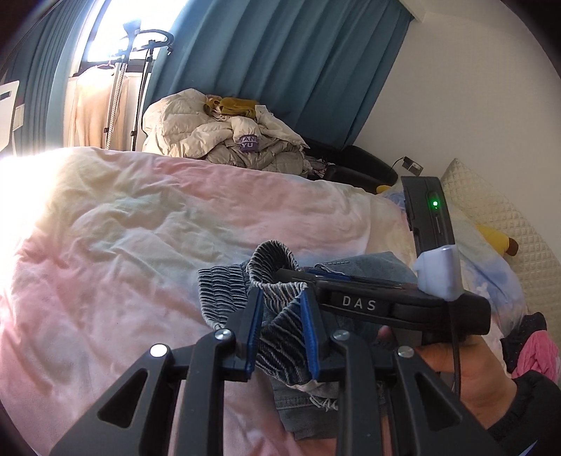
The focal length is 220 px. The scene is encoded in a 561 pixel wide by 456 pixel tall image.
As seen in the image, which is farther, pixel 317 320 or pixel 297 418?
pixel 297 418

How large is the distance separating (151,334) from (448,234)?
10.35 inches

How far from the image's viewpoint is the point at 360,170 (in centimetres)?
160.1

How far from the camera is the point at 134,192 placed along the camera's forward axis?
0.30 metres

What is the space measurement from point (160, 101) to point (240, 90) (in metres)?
0.60

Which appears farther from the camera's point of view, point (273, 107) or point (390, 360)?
point (273, 107)

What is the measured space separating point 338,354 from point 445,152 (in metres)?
1.64

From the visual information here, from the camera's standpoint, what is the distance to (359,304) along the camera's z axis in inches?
4.57

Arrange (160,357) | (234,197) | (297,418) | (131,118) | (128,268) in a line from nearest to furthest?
1. (160,357)
2. (297,418)
3. (128,268)
4. (234,197)
5. (131,118)

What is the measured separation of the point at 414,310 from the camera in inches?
3.90

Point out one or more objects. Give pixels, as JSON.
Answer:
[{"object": "quilted pillow", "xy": [491, 218]}, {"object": "yellow plush toy", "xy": [494, 239]}, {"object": "garment stand", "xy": [147, 46]}]

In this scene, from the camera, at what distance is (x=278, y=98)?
1278 millimetres

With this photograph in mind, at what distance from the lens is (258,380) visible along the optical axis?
0.18m

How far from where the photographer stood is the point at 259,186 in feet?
1.60

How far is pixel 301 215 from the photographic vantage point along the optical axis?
47.5 centimetres

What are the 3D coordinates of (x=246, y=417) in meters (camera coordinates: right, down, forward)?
(-0.030, 0.160, 0.142)

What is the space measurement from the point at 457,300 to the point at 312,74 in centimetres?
163.3

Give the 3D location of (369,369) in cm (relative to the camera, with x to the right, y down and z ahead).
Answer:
(3.0, 4.3, 5.7)
